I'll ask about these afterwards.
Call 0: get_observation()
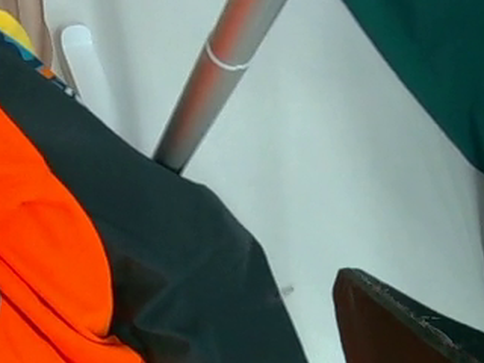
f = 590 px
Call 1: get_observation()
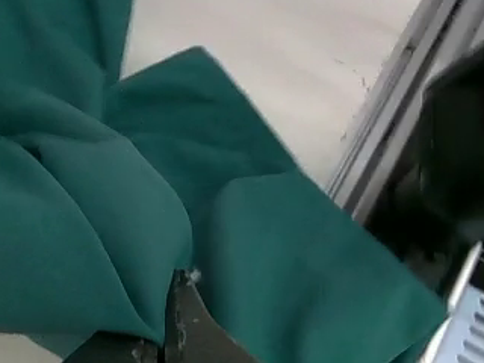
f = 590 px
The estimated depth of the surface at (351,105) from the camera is forty-six centimetres.
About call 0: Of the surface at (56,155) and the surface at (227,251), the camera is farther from the surface at (227,251).
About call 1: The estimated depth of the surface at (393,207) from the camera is forty-one centimetres.
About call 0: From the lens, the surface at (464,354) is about nine centimetres away.
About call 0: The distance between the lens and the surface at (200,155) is fifty-three centimetres.
